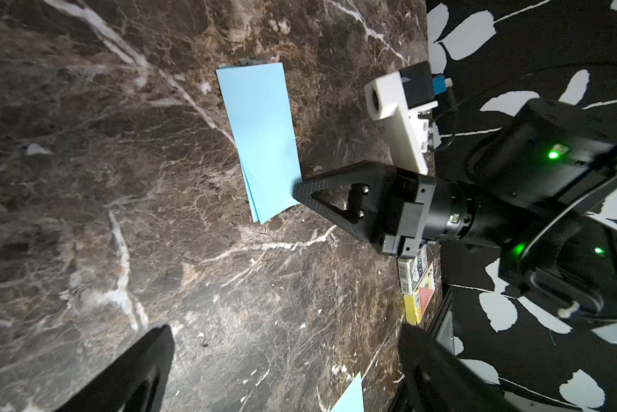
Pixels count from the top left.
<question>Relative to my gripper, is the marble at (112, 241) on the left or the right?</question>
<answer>left</answer>
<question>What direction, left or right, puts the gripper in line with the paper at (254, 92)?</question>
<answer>left</answer>
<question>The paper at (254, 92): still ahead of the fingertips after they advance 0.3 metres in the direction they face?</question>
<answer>no</answer>
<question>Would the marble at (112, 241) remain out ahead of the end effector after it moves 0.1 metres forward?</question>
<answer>no</answer>
